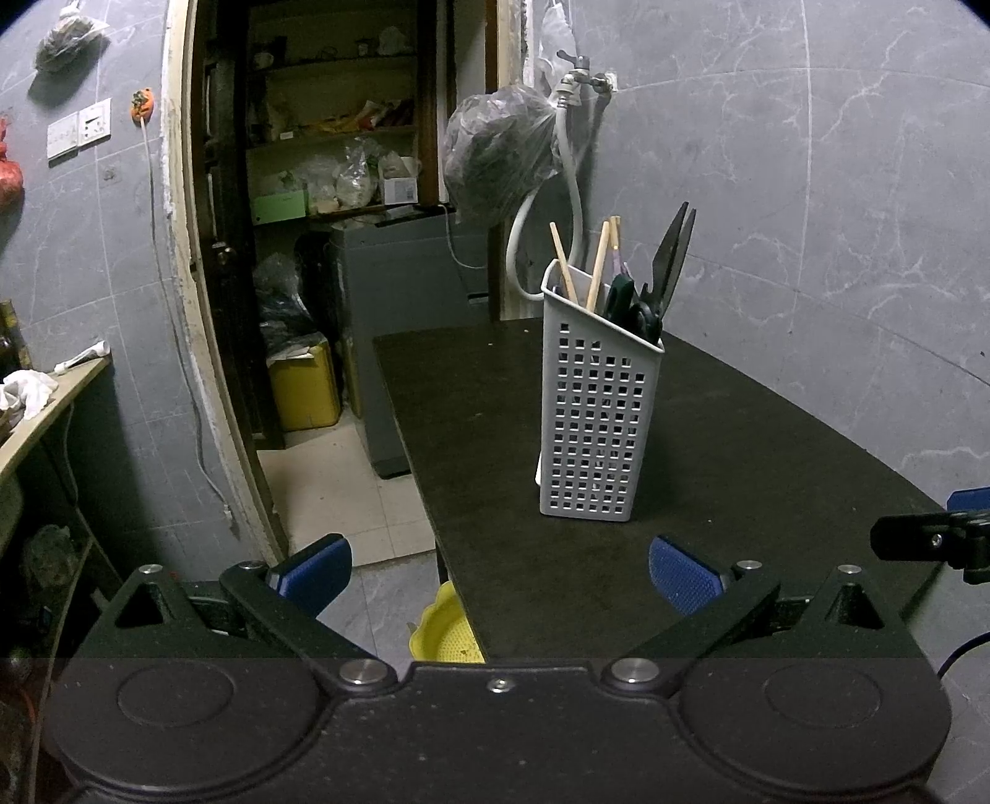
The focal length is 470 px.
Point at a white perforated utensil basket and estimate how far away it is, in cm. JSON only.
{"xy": [599, 372], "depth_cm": 28.2}
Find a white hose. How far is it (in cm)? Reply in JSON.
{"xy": [568, 166], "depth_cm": 78.0}
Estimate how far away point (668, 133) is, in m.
0.62
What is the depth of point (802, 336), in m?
0.49
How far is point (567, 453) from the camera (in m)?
0.32
